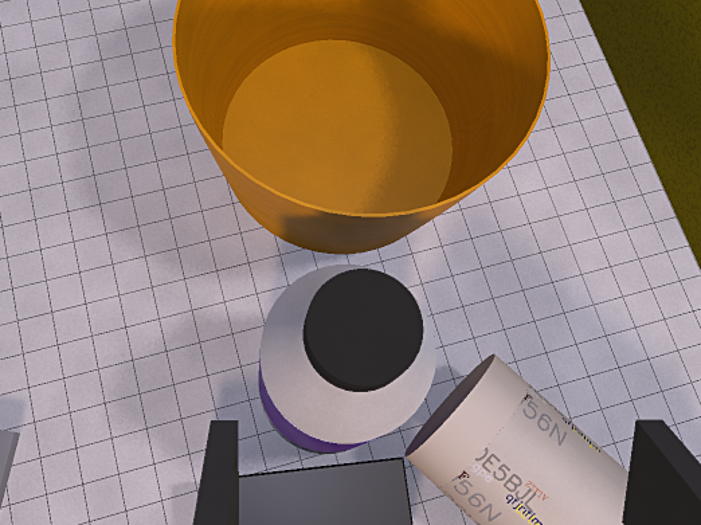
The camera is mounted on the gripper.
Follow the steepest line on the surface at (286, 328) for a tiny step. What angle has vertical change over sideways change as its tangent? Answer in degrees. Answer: 61
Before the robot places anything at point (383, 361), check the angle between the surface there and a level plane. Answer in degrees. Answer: 0
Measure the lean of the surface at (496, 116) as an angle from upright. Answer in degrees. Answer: 9
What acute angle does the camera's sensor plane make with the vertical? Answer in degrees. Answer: 73
